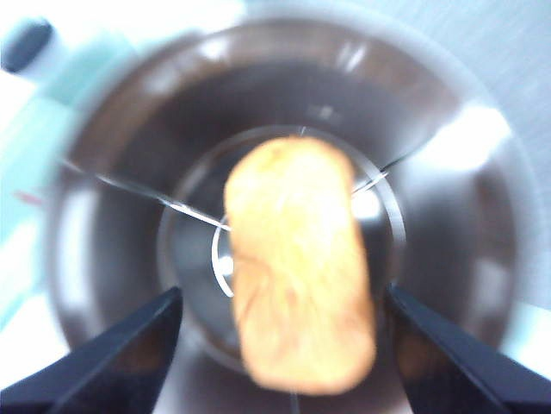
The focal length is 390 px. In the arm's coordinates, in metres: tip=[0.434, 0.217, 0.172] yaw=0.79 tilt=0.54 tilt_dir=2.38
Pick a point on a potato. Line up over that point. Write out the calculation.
Potato: pixel (297, 259)
Going straight down, the gripper lands at: (285, 298)
Error right in the picture ≈ 0.004 m
Error up in the picture ≈ 0.013 m
Picture right, in the arm's axes = (cos(yaw), sin(yaw)) = (cos(0.79), sin(0.79)) = (0.704, 0.710)
Picture up, in the arm's axes = (-sin(yaw), cos(yaw)) = (-0.710, 0.704)
Move = error right * picture right + error up * picture up = 0.004 * (0.704, 0.710) + 0.013 * (-0.710, 0.704) = (-0.006, 0.012) m
Target = tip + move = (0.434, 0.217) + (-0.006, 0.012) = (0.428, 0.229) m
Distance to move = sqrt((-0.006)^2 + 0.012^2) = 0.013 m
Lined up to begin with (within 0.02 m)? 0.013 < 0.02, so yes
